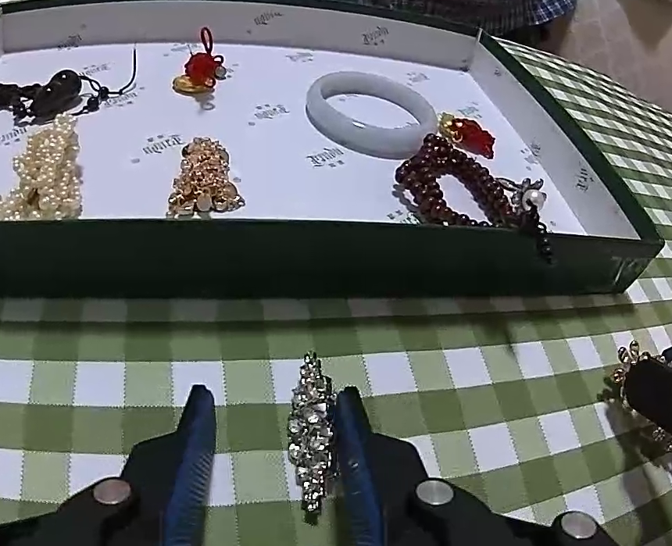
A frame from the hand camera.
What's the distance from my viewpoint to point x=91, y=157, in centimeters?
17.8

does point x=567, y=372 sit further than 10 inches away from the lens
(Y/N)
N

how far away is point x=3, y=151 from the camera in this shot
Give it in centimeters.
17.1

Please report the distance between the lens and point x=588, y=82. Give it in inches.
15.9

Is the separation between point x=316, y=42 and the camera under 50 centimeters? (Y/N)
Y

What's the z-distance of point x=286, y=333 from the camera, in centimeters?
14.5

